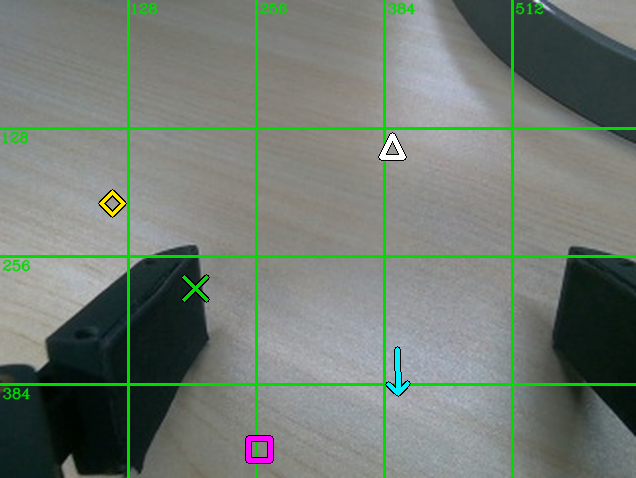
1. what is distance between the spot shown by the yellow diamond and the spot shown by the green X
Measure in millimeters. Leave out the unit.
60
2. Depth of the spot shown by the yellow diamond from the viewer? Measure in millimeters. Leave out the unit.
130
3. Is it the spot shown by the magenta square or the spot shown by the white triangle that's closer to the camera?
spot shown by the magenta square
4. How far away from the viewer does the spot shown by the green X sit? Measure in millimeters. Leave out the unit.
87
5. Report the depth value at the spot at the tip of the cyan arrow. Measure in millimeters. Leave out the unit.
99
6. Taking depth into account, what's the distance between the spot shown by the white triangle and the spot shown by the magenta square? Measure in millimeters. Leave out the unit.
93
